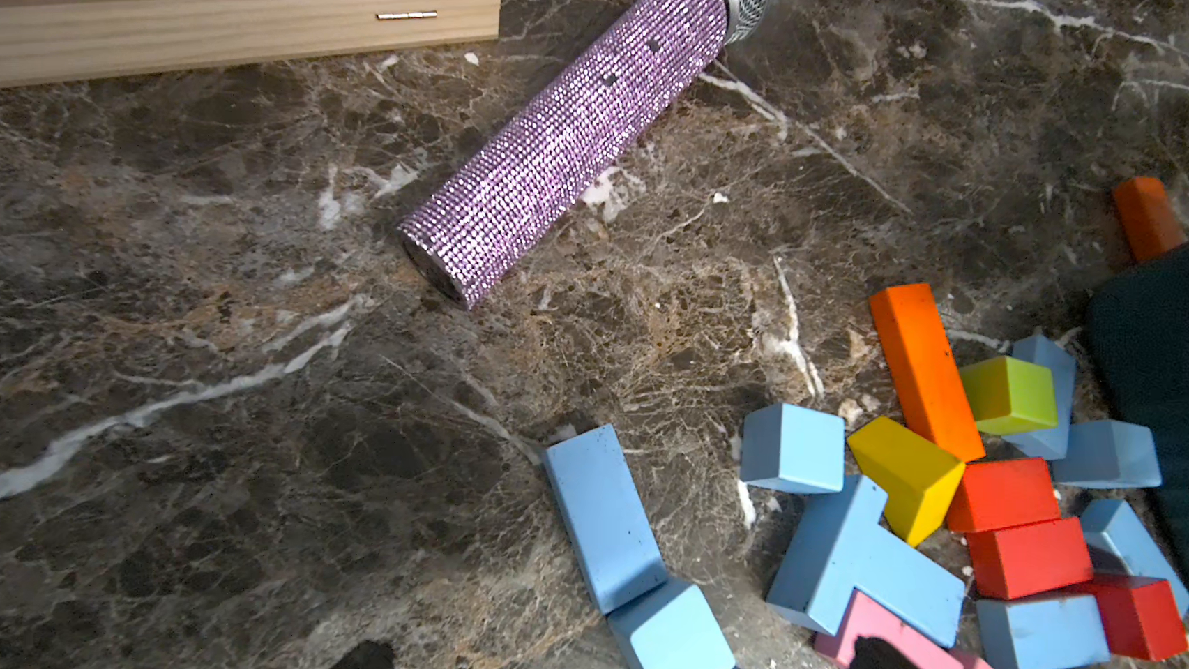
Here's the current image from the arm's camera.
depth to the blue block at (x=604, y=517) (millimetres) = 176
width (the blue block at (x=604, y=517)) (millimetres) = 29
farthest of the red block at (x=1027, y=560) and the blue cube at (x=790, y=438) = red block
